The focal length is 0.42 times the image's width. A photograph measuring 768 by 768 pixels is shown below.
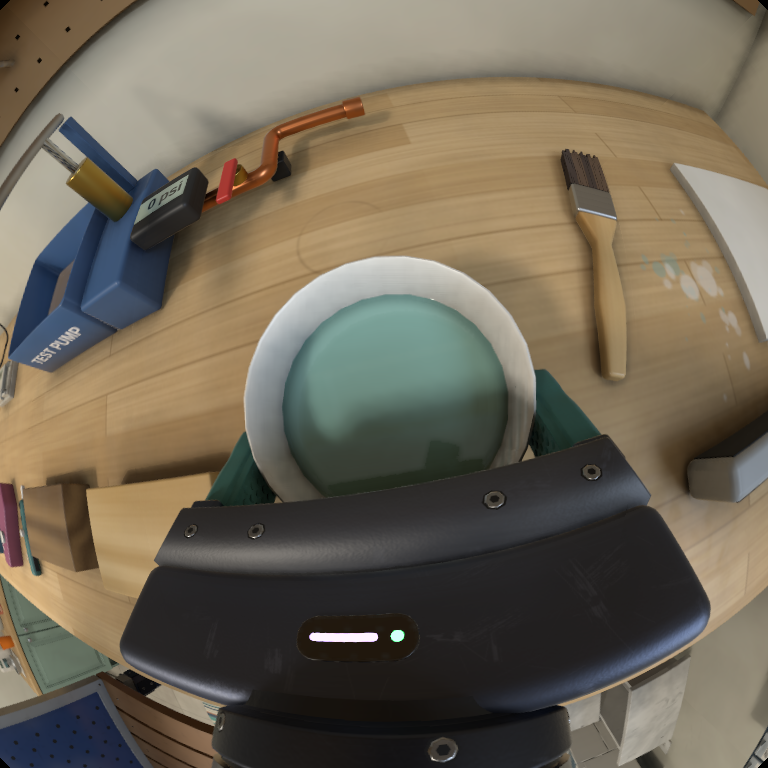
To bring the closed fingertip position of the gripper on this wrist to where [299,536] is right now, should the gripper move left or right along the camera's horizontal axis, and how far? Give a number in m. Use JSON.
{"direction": "left", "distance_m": 0.021}

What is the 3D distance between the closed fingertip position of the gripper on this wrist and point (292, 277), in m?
0.130

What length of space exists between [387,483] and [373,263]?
85 millimetres

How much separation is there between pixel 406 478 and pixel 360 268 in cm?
8.3

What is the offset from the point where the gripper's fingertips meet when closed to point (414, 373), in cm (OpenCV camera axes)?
(0.9, -0.6, -2.3)

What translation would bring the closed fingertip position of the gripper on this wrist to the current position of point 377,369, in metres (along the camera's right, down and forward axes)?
(-0.006, -0.008, -0.020)

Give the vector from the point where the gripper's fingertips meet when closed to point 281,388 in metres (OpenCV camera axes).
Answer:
(-0.048, 0.000, -0.018)

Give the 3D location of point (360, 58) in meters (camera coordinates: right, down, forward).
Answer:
(-0.026, -0.364, 0.229)

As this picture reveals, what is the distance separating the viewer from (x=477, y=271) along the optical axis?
20.0 cm

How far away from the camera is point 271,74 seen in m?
0.227

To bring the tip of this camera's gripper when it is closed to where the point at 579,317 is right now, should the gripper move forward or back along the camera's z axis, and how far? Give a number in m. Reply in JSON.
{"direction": "forward", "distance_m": 0.029}

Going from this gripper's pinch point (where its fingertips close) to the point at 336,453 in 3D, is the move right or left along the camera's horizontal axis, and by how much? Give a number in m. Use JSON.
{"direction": "left", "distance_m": 0.023}

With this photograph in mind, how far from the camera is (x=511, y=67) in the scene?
24.1cm

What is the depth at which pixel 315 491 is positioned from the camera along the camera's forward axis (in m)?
0.123

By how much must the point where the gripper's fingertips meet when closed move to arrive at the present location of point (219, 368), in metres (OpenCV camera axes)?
(-0.126, -0.013, 0.067)

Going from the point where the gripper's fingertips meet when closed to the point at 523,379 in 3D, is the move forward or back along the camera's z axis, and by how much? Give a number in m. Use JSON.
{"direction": "back", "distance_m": 0.049}

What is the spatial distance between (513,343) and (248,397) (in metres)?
0.098

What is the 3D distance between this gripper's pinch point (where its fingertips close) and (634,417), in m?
0.157

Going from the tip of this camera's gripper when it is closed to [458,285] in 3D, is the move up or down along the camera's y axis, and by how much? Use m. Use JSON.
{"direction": "up", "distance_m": 0.039}

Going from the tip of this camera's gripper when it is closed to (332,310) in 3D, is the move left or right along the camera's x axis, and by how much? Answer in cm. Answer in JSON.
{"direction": "left", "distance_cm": 2.6}
